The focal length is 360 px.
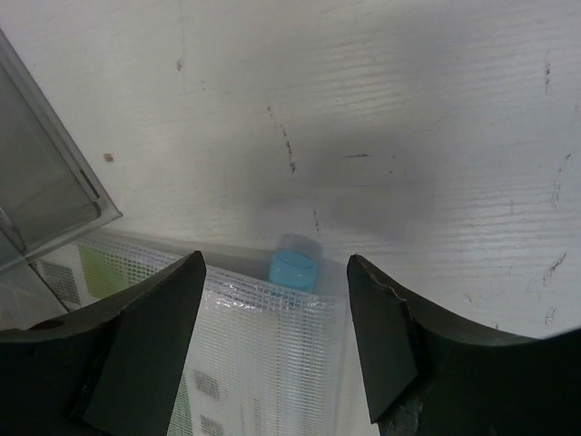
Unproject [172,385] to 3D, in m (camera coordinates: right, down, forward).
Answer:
(-0.037, 0.051, 0.111)

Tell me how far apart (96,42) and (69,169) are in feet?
0.235

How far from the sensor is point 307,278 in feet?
0.569

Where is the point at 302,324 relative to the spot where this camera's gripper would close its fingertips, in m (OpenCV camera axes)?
(0.013, 0.037, 0.038)

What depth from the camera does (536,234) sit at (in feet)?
0.486

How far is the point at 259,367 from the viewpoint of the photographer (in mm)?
212

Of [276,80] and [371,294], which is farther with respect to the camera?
[276,80]

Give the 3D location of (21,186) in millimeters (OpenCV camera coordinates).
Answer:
(-142, -19, 186)

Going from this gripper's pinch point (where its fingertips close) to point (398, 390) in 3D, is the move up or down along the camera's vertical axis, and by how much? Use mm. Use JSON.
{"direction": "down", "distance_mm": 22}

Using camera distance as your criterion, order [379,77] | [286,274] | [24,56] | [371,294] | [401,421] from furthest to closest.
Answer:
[24,56] → [286,274] → [379,77] → [371,294] → [401,421]

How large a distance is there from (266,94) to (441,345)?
13.5 cm

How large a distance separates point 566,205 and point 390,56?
92mm

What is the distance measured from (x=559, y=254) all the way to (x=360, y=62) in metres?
0.116

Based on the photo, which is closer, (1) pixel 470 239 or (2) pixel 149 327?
(2) pixel 149 327

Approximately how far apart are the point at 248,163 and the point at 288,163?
2.1 cm

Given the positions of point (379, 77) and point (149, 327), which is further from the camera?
point (379, 77)

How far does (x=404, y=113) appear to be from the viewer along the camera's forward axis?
0.482ft

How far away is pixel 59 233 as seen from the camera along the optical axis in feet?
0.619

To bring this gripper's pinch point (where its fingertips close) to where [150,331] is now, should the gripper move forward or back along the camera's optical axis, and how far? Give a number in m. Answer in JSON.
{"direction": "back", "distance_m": 0.056}

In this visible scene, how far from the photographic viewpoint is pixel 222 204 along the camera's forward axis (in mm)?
191

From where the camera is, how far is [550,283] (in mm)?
154

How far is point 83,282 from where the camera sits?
0.249 metres

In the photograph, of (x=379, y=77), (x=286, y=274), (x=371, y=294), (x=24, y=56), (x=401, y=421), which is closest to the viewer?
(x=401, y=421)

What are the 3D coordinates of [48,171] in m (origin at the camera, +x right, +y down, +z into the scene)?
(-0.135, -0.029, 0.196)

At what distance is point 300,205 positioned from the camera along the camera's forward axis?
0.583ft

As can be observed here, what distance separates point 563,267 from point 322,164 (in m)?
0.112

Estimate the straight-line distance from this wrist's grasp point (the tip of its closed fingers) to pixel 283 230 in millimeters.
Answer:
38
